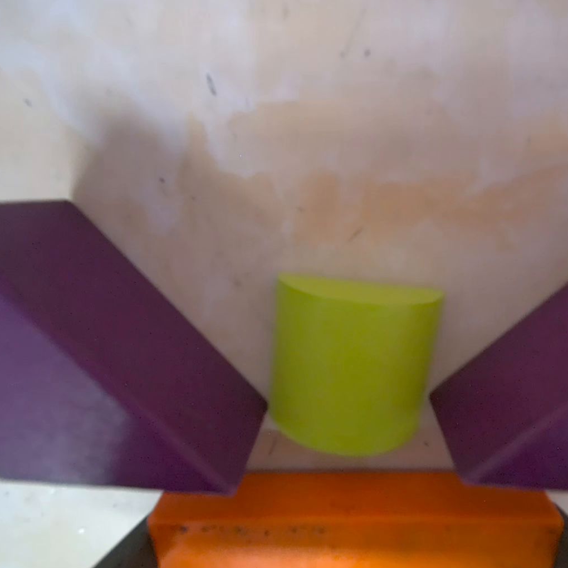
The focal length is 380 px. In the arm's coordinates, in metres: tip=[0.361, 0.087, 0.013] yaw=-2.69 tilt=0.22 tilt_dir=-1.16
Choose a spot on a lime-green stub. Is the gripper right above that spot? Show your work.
Lime-green stub: pixel (349, 367)
Where the gripper would land: (338, 535)
Gap right in the image: about 0.003 m
Gap up in the image: about 0.047 m
Image right, in the arm's axes = (cos(yaw), sin(yaw)) = (cos(-2.69), sin(-2.69)) = (-0.900, -0.436)
Image up, in the arm's axes = (-sin(yaw), cos(yaw)) = (0.436, -0.900)
Move = gap right * image right + gap up * image up = 0.003 * (-0.900, -0.436) + 0.047 * (0.436, -0.900) = (0.018, -0.044) m
Target = tip + move = (0.361, 0.087) + (0.018, -0.044) = (0.379, 0.043) m
Distance to move = sqrt(0.018^2 + (-0.044)^2) = 0.048 m
Lined up (within 0.02 m)? 0.048 >= 0.02, so no
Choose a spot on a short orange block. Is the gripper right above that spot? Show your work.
Short orange block: pixel (349, 546)
Where the gripper would land: (338, 535)
Gap right in the image: about 0.003 m
Gap up in the image: about 0.009 m (measured in the arm's xy plane; from this camera angle, the point appears below the landing spot)
Image right, in the arm's axes = (cos(yaw), sin(yaw)) = (cos(-2.69), sin(-2.69)) = (-0.900, -0.436)
Image up, in the arm's axes = (-sin(yaw), cos(yaw)) = (0.436, -0.900)
Move = gap right * image right + gap up * image up = 0.003 * (-0.900, -0.436) + 0.009 * (0.436, -0.900) = (0.001, -0.009) m
Target = tip + move = (0.361, 0.087) + (0.001, -0.009) = (0.362, 0.078) m
Distance to move = sqrt(0.001^2 + (-0.009)^2) = 0.009 m
Lined up (within 0.02 m)? 0.009 < 0.02, so yes
